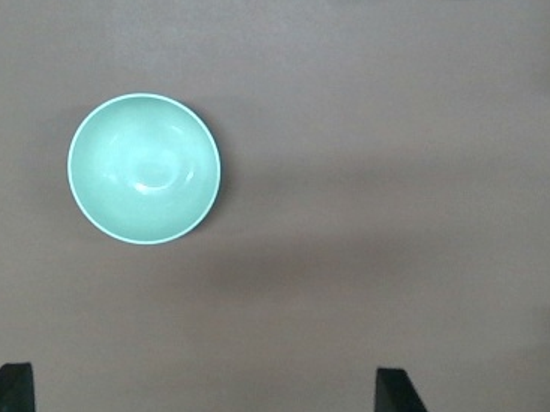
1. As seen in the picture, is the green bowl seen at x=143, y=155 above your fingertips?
yes
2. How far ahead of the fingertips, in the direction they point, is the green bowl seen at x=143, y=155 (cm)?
39.9 cm
